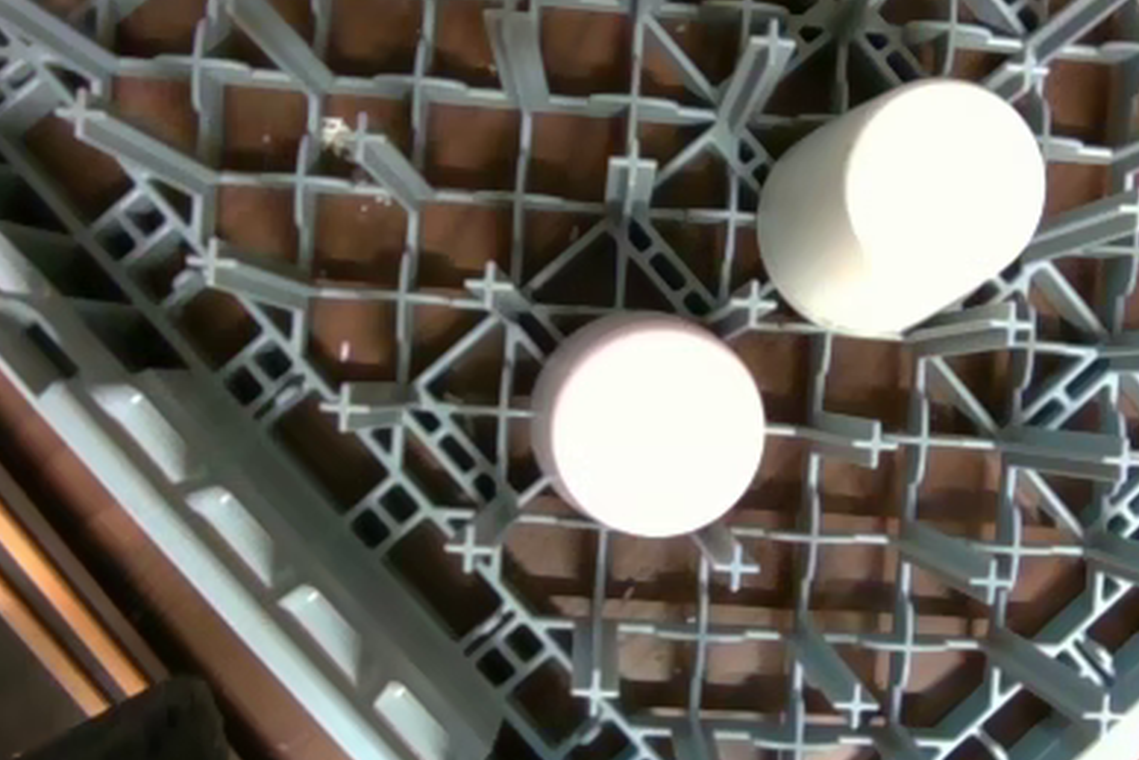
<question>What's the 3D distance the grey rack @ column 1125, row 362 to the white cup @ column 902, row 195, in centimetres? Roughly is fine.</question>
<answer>14cm</answer>
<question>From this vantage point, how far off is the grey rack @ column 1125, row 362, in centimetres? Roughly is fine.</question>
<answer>35cm</answer>
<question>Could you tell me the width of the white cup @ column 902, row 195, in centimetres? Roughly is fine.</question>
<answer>6cm</answer>
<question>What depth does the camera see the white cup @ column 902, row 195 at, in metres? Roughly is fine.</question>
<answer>0.26m</answer>
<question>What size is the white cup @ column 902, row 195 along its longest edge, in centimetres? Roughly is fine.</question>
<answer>9cm</answer>
